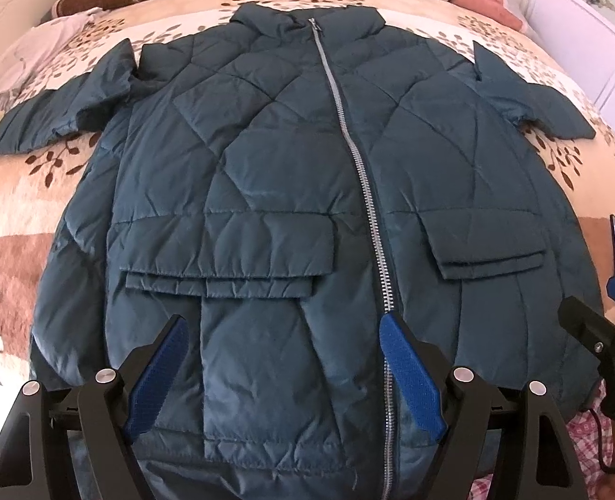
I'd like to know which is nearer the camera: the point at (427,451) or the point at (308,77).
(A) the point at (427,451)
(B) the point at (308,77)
A
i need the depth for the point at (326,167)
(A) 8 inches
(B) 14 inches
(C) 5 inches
A
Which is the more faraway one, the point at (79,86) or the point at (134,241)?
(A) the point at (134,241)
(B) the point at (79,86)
B
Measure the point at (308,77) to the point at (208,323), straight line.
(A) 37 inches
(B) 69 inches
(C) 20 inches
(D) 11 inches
D
